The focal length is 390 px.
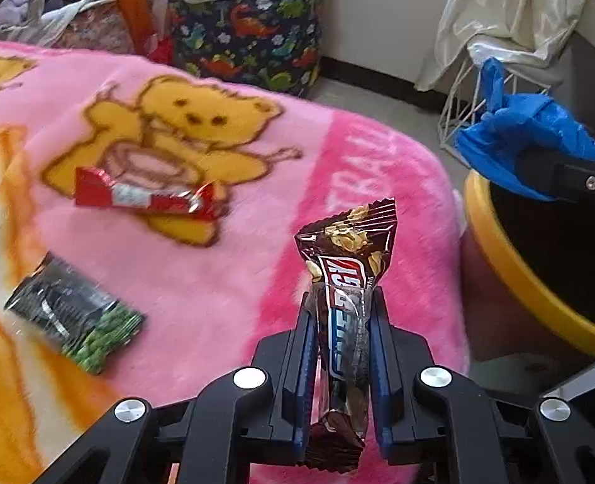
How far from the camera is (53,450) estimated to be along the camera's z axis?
148 millimetres

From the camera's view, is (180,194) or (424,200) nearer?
(180,194)

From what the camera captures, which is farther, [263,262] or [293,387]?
[263,262]

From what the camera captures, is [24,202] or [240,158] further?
[240,158]

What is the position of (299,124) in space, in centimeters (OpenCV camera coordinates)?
(0.1, -11.5, 37.0)

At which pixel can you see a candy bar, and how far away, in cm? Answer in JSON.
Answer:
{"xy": [344, 309], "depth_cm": 10.7}

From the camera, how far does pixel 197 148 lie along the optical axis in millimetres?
328

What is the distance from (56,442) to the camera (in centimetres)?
15.2

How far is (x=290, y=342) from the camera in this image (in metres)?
0.096

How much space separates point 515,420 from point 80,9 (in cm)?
141.4

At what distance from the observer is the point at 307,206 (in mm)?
303

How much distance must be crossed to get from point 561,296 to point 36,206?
1.952 ft

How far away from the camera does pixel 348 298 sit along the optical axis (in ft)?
0.360

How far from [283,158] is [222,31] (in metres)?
0.914

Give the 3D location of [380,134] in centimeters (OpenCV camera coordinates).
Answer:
(8.6, -11.3, 38.9)

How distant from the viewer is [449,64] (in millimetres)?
1159

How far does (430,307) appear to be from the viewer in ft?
0.870

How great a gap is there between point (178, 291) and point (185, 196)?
0.069 m

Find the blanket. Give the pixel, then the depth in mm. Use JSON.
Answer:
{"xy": [212, 165], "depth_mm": 319}
